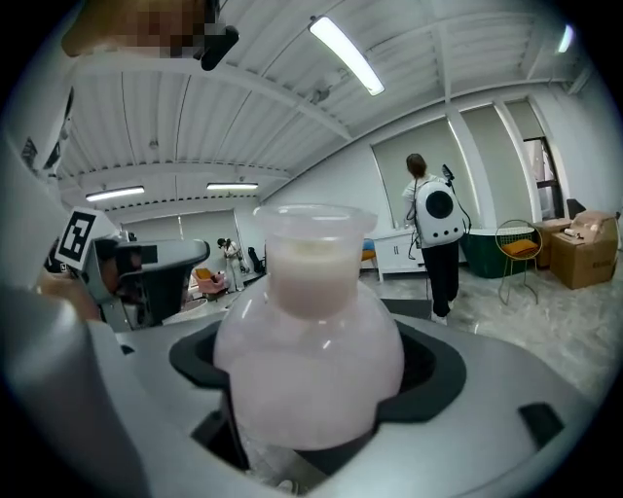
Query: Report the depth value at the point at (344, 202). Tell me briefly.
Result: About 10.3 feet.
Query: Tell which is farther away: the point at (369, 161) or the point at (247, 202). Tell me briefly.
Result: That's the point at (247, 202).
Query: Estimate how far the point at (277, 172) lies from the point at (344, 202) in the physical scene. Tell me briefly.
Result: Straight line: 6.0 feet.
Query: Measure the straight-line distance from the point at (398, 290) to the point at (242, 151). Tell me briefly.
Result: Around 11.5 feet.
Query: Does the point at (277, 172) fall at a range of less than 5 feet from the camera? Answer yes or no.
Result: no
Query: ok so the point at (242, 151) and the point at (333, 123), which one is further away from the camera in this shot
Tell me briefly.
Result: The point at (242, 151) is the farther one.
